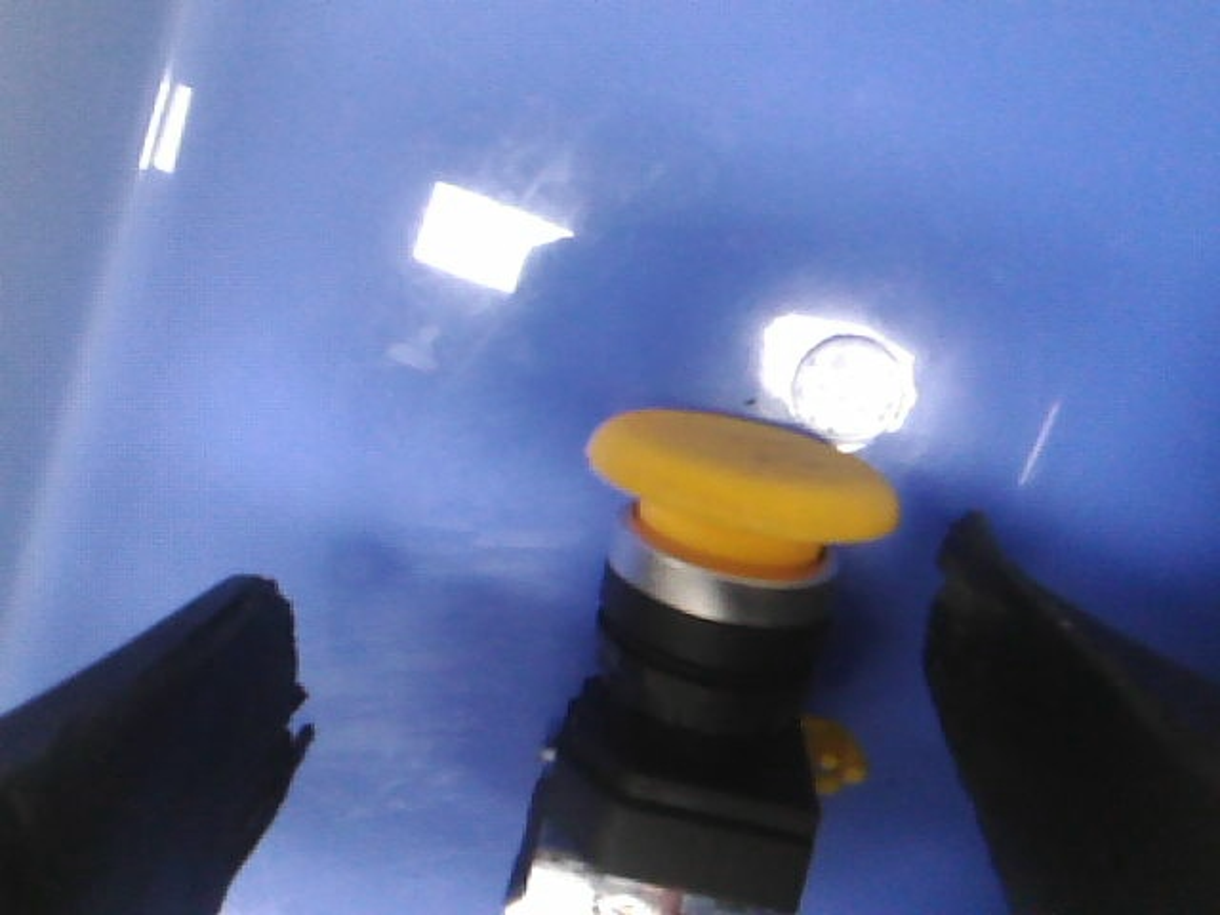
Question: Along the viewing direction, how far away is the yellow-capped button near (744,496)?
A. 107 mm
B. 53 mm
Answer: A

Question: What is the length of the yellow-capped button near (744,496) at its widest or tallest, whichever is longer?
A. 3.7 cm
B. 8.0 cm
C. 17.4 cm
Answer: A

